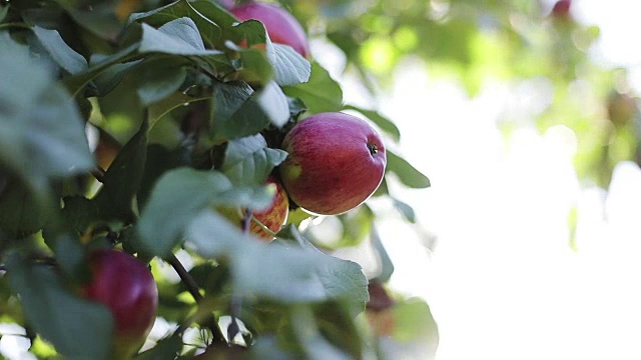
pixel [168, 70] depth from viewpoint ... 721 millimetres
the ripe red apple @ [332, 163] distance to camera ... 794 millimetres
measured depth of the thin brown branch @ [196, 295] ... 776 millimetres
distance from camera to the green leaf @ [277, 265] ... 584 millimetres
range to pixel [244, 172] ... 709 millimetres
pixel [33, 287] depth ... 672 millimetres
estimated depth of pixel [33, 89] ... 565 millimetres
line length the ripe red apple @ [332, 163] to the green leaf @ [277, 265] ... 217 millimetres
